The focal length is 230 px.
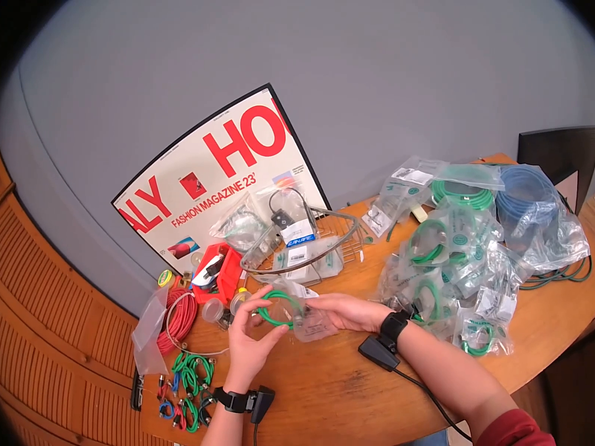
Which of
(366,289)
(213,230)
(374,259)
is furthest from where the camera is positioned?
(213,230)

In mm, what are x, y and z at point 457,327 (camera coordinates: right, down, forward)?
(247, 157, 264)

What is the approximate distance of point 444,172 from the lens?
17.45 inches

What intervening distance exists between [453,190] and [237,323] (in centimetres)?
54.7

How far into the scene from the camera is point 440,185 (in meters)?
0.468

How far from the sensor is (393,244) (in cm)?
49.0

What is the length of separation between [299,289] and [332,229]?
0.851 feet

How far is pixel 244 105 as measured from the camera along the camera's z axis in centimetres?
45.3

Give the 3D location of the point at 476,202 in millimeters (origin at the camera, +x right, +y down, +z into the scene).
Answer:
(380, -55, 380)

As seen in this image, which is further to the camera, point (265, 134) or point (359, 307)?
point (265, 134)

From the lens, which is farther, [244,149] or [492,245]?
[244,149]

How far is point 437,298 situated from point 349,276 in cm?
21.7

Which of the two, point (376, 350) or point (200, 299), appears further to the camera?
point (200, 299)

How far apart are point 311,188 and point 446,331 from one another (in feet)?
1.452

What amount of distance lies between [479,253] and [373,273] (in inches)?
9.19

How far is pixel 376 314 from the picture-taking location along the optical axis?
33.1cm

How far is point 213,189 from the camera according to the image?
573mm

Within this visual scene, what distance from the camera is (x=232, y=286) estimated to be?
22.58 inches

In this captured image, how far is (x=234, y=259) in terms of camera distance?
597 millimetres

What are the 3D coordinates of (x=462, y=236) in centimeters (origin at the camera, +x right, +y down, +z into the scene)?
(24.1, 1.4, 27.3)

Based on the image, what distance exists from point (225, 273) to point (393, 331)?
42.4 centimetres

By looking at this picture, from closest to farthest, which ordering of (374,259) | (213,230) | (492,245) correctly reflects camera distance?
(492,245), (374,259), (213,230)

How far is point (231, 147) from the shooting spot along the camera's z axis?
0.513 m
